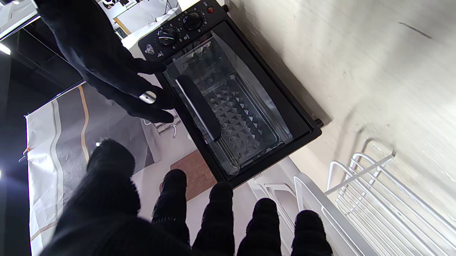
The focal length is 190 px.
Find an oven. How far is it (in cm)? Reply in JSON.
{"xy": [247, 122], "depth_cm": 32.5}
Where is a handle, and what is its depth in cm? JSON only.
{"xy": [198, 103], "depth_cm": 31.3}
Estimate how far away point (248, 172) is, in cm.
29.5
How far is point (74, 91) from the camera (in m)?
1.101
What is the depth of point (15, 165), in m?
2.194
